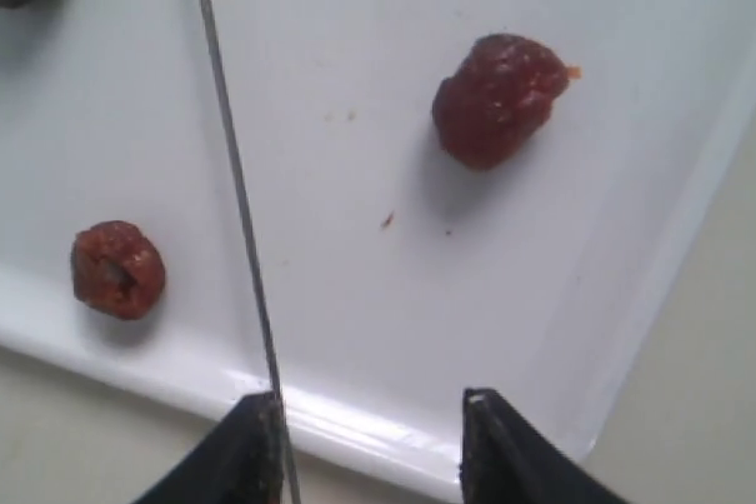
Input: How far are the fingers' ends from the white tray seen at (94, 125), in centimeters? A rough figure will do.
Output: It's 11 cm.
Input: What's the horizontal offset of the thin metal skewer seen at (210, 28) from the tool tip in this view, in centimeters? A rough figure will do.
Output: 4 cm left, approximately.
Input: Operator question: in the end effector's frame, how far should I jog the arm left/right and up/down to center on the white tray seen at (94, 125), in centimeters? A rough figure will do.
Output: It's 7 cm left and 5 cm up in the gripper's frame.
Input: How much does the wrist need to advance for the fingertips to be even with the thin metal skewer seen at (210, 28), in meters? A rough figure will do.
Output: Around 0.06 m to go.
